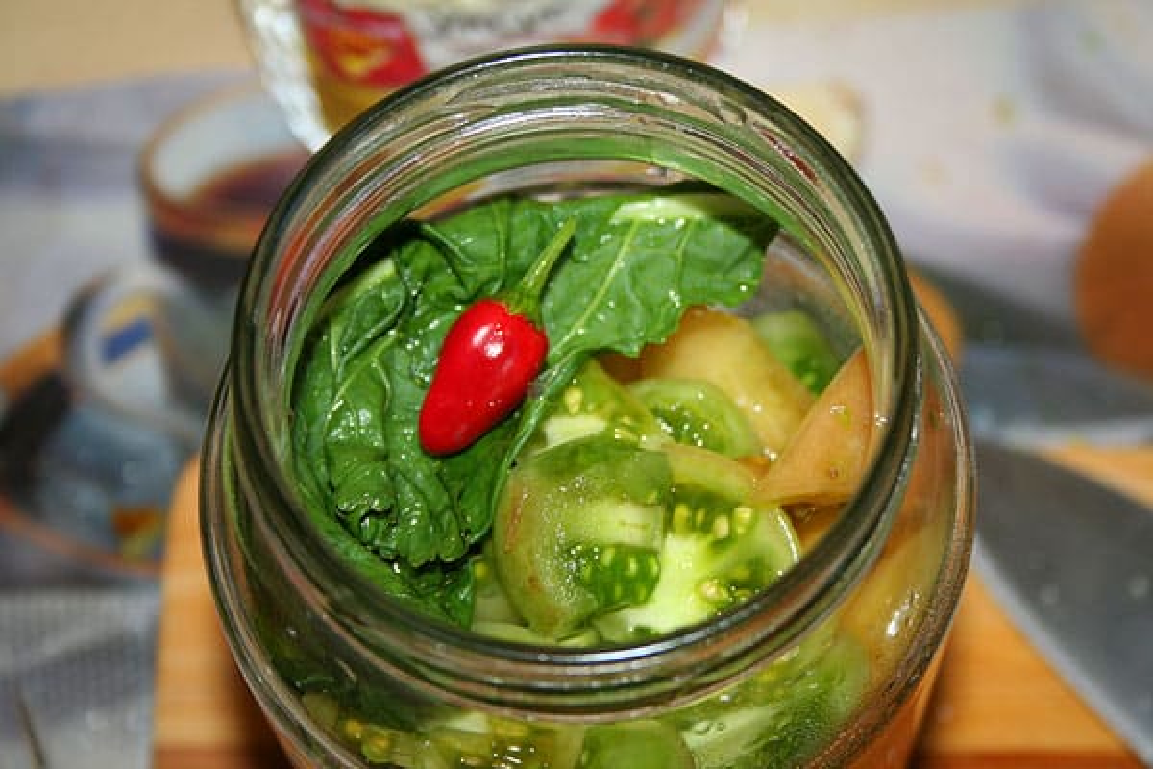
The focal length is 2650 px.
How far away from the viewer does the red chili pepper @ (489, 360) sit?
Around 13.2 in
What distance is the jar opening @ (569, 150) from the camera at?
Around 13.5 in
Check: the jar rim @ (785, 593) nearer than 5 in to camera? (Y/N)
N
Could you estimate how far the spot at (441, 168) is from the camera?
Around 13.4 in
I need the actual distance from the jar rim @ (785, 593) to the red chili pepper @ (489, 360), not the on-screen one.
Around 2.3 in
